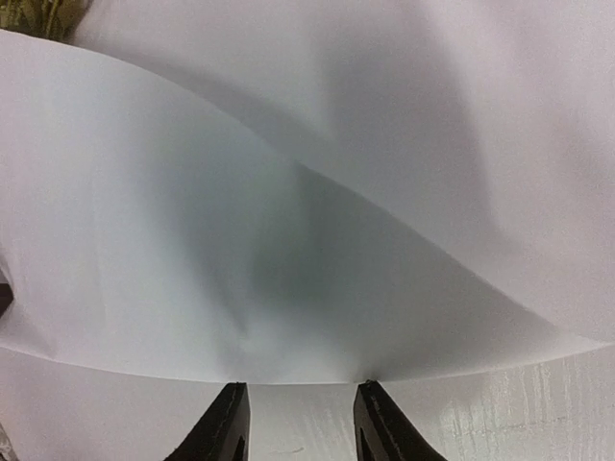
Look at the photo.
Distance of the point at 389,353 from the lens? Answer: 10.7 cm
From the camera, how far is the point at 59,351? Answer: 18.6 cm
What's the range from the camera to the point at 510,272? Answer: 9.2 cm
I'm trying to tell which is farther from the camera, the point at 74,114 or the point at 230,351. Answer: the point at 74,114
Could you estimate how far the point at 154,340 is from the camera? Answer: 14.5 cm
What's the distance to the point at 147,425 from the camera position? Answer: 15.7 cm
How much is the distance from the point at 154,340 to the point at 74,114? Answer: 14.1 cm
